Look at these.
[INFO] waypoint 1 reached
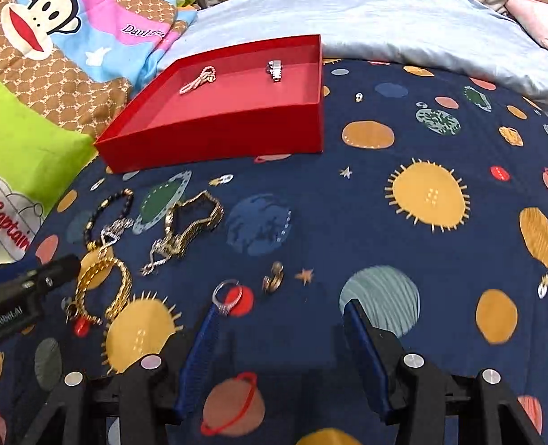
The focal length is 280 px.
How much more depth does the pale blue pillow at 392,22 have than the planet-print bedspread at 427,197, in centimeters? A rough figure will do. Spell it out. twenty-two centimetres
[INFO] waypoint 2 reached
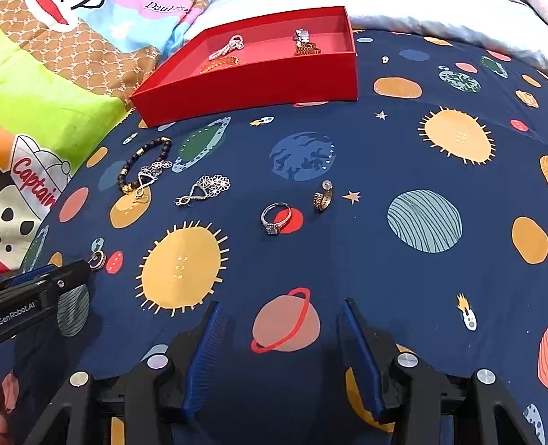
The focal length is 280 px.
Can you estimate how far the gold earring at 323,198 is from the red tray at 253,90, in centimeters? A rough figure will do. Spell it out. fourteen centimetres
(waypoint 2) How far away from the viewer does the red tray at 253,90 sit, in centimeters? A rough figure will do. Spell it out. twenty-five centimetres
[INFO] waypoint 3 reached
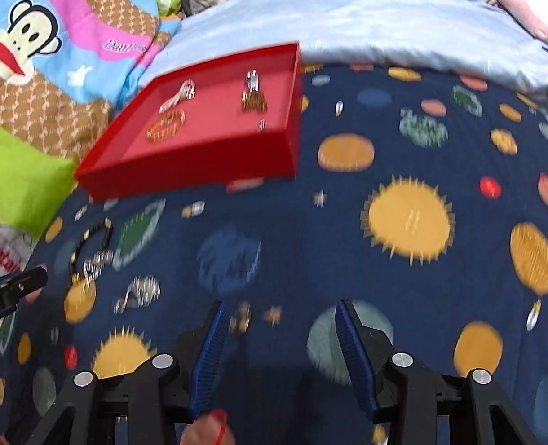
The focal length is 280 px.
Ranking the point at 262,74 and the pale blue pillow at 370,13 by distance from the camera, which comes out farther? the pale blue pillow at 370,13
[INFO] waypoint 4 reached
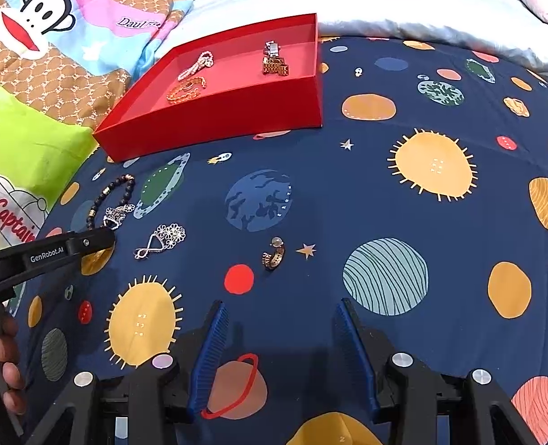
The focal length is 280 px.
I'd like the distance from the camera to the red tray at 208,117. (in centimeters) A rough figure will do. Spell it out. twenty-three centimetres
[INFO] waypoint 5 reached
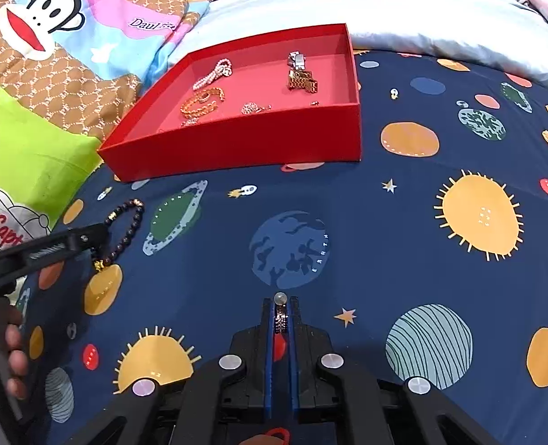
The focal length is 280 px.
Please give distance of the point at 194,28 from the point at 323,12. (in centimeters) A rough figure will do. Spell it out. thirty centimetres
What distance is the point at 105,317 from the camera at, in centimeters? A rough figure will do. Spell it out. eighteen centimetres
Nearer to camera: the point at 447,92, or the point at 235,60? the point at 447,92
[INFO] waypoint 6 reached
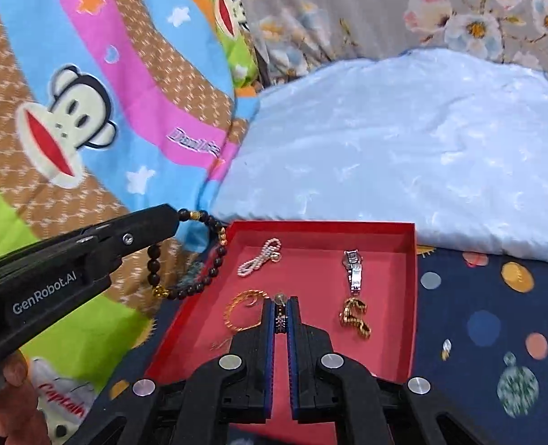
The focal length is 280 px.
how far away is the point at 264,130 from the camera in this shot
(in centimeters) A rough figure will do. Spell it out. sixty-two centimetres
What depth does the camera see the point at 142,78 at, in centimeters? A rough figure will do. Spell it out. fifty centimetres
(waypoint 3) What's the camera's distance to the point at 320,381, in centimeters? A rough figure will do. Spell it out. fourteen centimetres
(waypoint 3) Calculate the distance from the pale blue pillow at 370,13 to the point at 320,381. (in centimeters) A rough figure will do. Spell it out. sixty-six centimetres
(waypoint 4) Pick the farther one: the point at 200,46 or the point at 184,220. the point at 200,46
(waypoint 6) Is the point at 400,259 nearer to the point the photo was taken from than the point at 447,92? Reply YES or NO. YES
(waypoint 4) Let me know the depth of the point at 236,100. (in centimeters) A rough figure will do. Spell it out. twenty-one centimetres
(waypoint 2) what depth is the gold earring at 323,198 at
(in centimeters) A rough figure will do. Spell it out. eighteen centimetres
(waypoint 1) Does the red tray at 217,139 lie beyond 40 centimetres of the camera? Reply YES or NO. NO
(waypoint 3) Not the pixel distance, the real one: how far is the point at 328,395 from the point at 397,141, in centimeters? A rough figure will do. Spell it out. twenty-two centimetres
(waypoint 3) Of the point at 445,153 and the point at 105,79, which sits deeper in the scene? the point at 105,79
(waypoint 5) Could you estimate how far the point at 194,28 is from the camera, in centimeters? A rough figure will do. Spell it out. fifty-one centimetres
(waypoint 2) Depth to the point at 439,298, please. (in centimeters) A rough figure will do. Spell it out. thirteen centimetres
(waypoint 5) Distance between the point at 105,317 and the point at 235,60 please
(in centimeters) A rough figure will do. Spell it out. thirty-eight centimetres
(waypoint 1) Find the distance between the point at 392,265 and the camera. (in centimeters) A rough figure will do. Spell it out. seventeen centimetres
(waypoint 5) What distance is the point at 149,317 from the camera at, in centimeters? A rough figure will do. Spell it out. seventeen centimetres
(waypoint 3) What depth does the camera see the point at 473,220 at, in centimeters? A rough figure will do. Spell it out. seventeen centimetres
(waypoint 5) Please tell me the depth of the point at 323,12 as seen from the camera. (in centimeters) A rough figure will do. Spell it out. thirty-nine centimetres
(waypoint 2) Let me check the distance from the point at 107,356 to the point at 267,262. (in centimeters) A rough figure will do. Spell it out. thirteen centimetres
